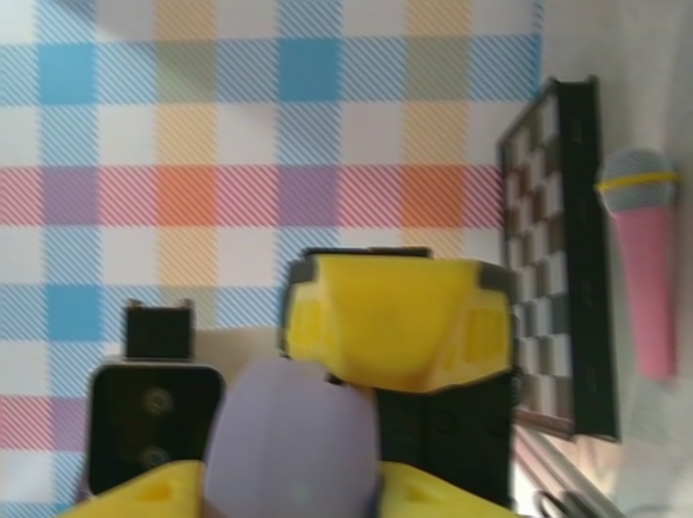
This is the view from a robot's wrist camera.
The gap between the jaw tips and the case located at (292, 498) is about 0.017 m.
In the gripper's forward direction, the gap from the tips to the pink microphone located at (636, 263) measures 0.336 m.
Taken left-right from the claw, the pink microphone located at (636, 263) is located 0.275 m to the right.
